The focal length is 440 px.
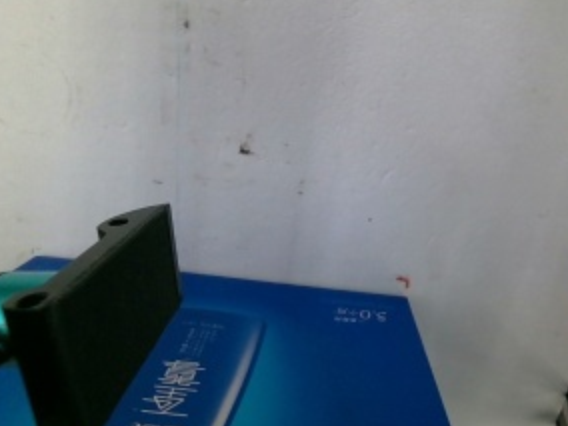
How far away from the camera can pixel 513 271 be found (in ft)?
0.920

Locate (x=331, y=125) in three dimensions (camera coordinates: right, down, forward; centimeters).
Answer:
(2.9, -5.3, 25.9)

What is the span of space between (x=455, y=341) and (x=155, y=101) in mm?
256

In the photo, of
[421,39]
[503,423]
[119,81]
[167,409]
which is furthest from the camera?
[503,423]

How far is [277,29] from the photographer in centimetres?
24.4

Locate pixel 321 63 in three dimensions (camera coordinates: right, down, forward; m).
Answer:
(0.022, -0.086, 0.248)

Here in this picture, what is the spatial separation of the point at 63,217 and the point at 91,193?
2.5 cm

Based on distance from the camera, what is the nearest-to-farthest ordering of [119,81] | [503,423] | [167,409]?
[167,409]
[119,81]
[503,423]

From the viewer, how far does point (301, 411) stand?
7.32 inches

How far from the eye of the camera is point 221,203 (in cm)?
28.0

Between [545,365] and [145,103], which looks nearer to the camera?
[145,103]

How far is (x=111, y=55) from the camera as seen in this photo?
10.10 inches

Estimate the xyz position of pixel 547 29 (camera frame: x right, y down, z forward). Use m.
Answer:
(0.151, -0.106, 0.230)

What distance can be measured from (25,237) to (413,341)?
251 mm

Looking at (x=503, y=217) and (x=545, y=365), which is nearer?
(x=503, y=217)

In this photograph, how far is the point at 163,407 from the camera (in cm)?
18.3

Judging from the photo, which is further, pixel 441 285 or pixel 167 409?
pixel 441 285

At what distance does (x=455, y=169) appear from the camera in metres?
0.261

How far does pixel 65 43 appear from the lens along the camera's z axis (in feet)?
0.842

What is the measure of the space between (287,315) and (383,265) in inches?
2.95

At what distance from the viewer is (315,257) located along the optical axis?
0.944 feet

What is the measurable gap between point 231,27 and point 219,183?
0.091m

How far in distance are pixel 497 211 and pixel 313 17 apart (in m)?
0.165
